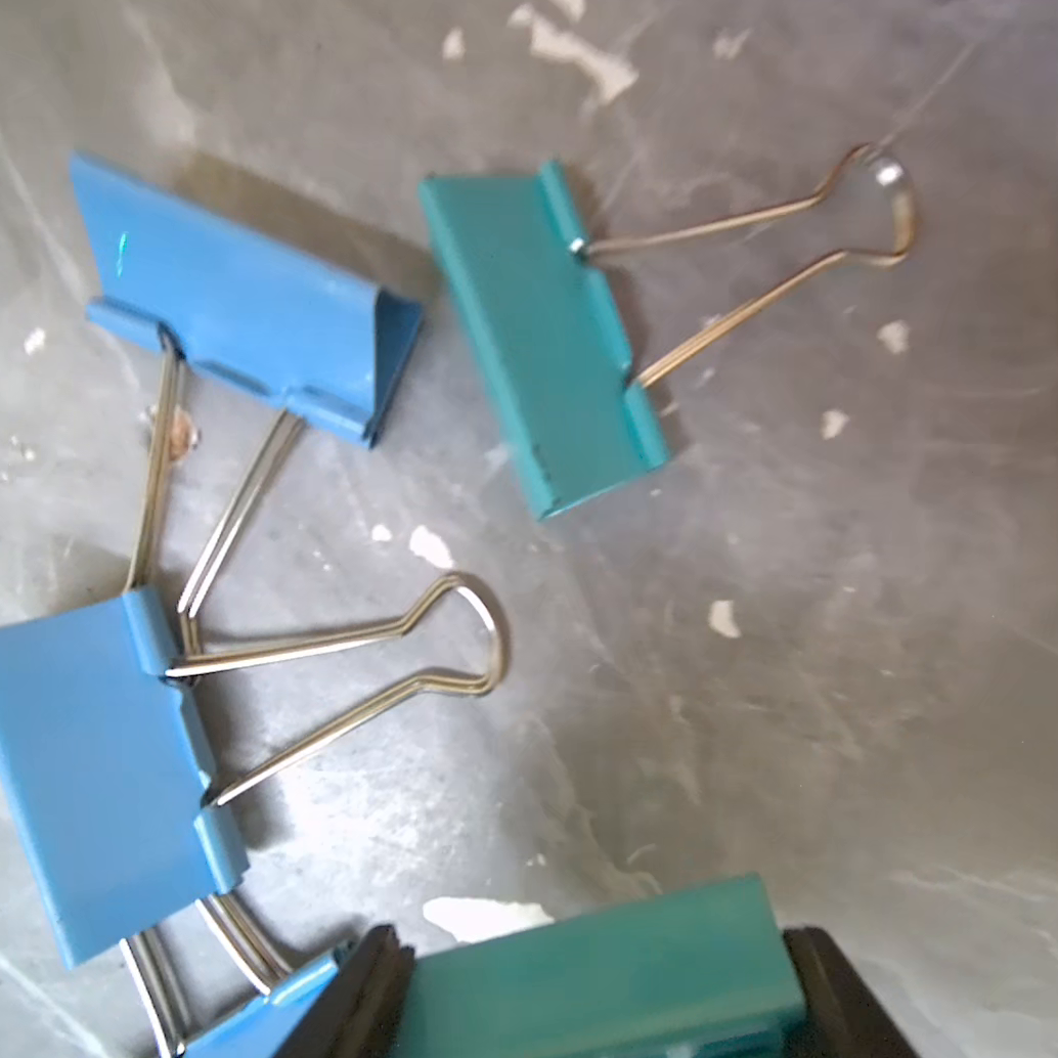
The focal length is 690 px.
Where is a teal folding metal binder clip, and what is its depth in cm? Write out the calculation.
Pixel: (507, 231)
Endpoints: (474, 352), (911, 189)
Size in pixels = √((911 − 474)² + (352 − 189)²) = 466 px
True size ≈ 8.2 cm
Depth = focal length × true size ÷ size in pixels = 690 × 8.2 ÷ 466 = 12.1 cm
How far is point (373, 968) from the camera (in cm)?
8.4
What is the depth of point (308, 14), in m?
0.12
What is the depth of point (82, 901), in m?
0.11
